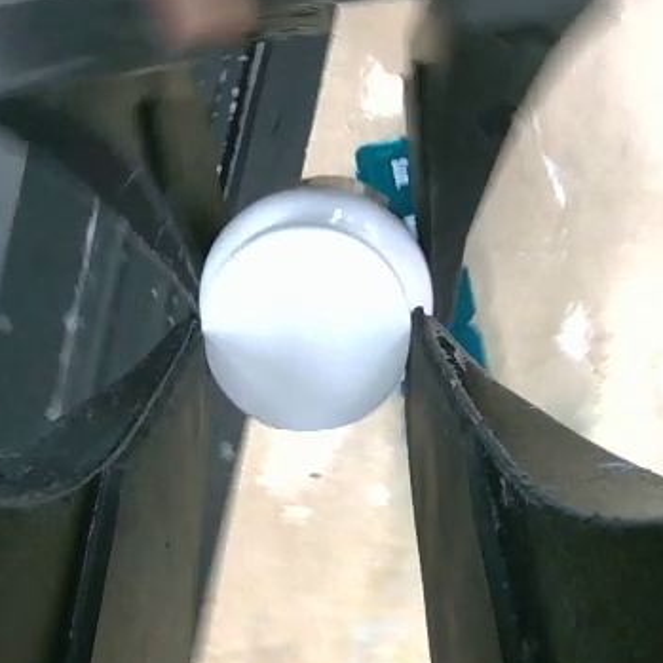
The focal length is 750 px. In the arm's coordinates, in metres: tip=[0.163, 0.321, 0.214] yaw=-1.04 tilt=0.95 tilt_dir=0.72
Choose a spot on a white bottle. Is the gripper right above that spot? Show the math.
White bottle: at (312, 278)
Spot straight below the gripper: (310, 333)
Error right in the picture ~ 0.005 m
Error up in the picture ~ 0.010 m
Picture right, in the arm's axes = (cos(yaw), sin(yaw)) = (cos(-1.04), sin(-1.04)) = (0.506, -0.862)
Picture up, in the arm's axes = (-sin(yaw), cos(yaw)) = (0.862, 0.506)
Move = error right * picture right + error up * picture up = 0.005 * (0.506, -0.862) + 0.010 * (0.862, 0.506) = (0.011, 0.001) m
Target = tip + move = (0.163, 0.321) + (0.011, 0.001) = (0.174, 0.322) m
Distance to move = sqrt(0.011**2 + 0.001**2) = 0.011 m
Lined up (within 0.02 m)? 0.011 < 0.02, so yes
